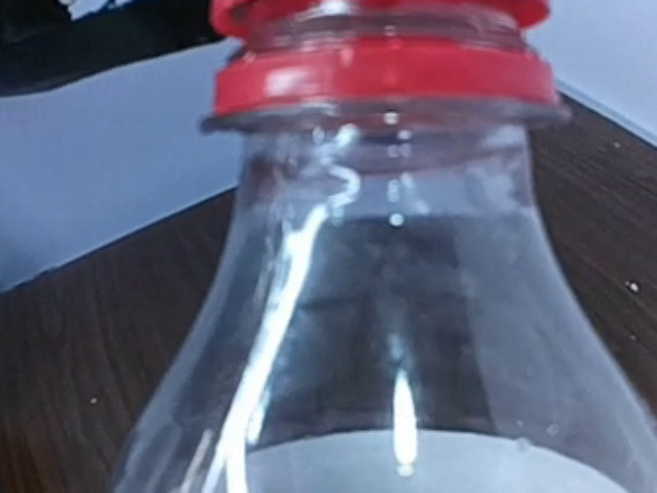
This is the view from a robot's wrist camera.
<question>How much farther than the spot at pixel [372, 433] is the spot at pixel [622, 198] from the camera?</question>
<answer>Close to 52.6 centimetres.</answer>
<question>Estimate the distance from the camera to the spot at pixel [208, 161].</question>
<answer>About 74.2 centimetres.</answer>
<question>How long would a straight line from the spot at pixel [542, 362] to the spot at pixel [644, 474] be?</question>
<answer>Somewhere around 1.7 centimetres.</answer>
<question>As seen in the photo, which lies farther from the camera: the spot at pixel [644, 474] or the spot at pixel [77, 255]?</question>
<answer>The more distant is the spot at pixel [77, 255].</answer>
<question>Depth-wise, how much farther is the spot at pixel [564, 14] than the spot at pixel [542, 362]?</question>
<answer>It's 66.4 centimetres farther away.</answer>
